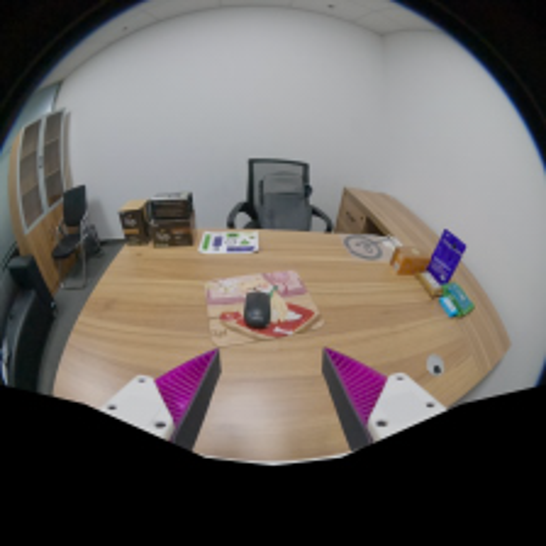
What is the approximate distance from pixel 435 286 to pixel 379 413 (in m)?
0.723

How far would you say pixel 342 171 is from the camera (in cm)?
167.8

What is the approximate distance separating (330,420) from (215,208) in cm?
185.5

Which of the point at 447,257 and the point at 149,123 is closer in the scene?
the point at 447,257

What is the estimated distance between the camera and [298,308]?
511mm

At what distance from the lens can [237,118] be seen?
4.446 ft

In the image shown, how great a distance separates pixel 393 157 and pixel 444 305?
4.879ft

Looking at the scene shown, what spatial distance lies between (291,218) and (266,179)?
0.303 m

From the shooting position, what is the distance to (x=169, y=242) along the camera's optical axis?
65.6cm

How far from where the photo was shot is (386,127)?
1.401 m

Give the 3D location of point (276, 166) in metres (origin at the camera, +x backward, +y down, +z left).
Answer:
(-1.341, -0.720, -0.023)

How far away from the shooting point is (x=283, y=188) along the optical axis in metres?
1.308

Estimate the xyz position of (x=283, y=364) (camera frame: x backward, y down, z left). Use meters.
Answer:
(-0.396, 0.183, -0.021)

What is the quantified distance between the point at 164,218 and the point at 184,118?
1337mm

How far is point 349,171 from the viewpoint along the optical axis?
1.677 metres

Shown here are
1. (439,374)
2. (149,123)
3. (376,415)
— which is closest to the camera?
(376,415)

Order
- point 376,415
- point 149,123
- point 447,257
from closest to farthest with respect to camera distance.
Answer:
point 376,415 < point 447,257 < point 149,123

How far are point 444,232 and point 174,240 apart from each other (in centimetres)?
97.7

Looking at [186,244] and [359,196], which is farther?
[359,196]

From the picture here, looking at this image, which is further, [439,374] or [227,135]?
[227,135]

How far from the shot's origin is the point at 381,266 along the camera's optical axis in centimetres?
68.9

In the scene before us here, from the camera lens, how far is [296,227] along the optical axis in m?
1.288

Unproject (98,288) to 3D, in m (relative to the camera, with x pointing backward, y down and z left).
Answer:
(-0.479, 0.051, 0.529)
